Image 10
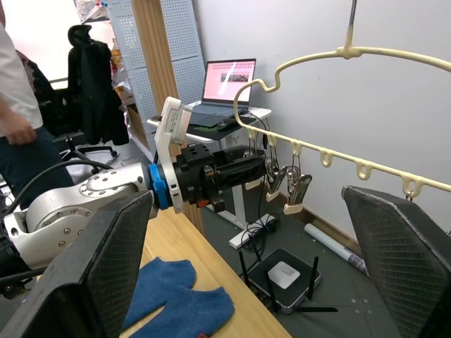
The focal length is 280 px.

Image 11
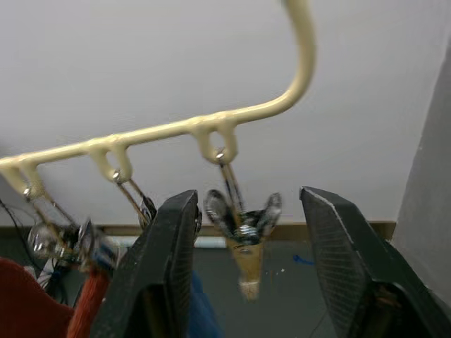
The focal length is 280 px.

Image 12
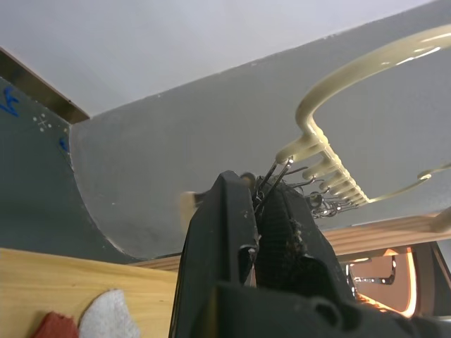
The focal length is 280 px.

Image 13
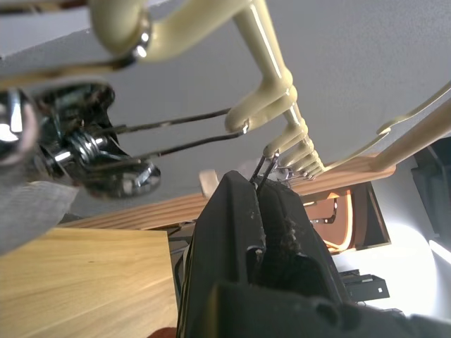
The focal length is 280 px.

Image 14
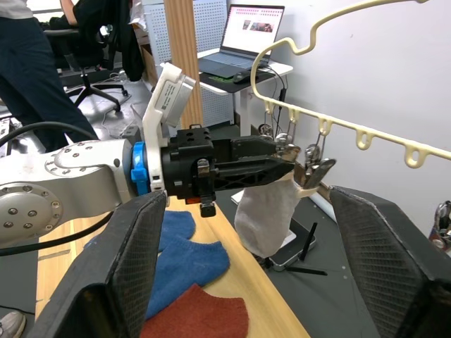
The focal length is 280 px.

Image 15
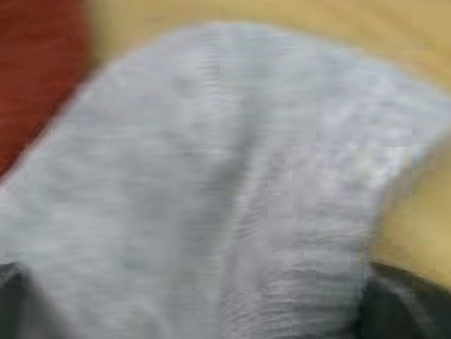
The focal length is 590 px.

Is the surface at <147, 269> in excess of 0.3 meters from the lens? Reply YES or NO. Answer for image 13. YES.
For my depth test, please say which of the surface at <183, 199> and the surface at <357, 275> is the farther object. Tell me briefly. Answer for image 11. The surface at <183, 199> is farther.
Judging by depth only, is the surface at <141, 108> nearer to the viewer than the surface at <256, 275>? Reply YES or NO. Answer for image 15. NO.
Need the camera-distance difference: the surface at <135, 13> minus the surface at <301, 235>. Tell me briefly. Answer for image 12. Roughly 0.52 meters farther from the camera.
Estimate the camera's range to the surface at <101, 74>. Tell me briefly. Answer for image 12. The camera is 0.75 meters from the surface at <101, 74>.
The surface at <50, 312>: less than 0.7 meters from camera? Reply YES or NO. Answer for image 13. YES.
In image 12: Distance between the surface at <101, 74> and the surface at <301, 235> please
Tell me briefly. approx 0.82 meters
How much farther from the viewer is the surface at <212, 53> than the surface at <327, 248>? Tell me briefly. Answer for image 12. The surface at <212, 53> is 0.66 meters farther back.
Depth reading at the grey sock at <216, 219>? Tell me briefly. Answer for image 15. Depth: 0.11 meters.
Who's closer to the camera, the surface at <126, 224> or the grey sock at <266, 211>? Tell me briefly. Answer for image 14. The surface at <126, 224>, it seems.
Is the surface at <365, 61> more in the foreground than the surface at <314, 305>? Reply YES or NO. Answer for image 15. NO.
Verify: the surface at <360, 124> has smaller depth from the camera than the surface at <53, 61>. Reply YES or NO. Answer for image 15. YES.
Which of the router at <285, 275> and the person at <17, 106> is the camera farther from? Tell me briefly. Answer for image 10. The farther one is the router.
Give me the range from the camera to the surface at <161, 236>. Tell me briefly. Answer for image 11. 0.07 meters.
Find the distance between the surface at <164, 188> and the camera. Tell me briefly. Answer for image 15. It's 0.11 meters away.
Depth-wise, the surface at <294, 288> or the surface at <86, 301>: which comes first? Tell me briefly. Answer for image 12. Should be the surface at <294, 288>.
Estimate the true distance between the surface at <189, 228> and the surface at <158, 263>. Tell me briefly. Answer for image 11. Approximately 0.02 meters.
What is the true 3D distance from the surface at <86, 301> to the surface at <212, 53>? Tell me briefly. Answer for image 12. Straight line: 0.64 meters.
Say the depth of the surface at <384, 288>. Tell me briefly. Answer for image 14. It's 0.07 meters away.
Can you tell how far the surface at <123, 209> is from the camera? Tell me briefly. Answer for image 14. Somewhere near 0.08 meters.
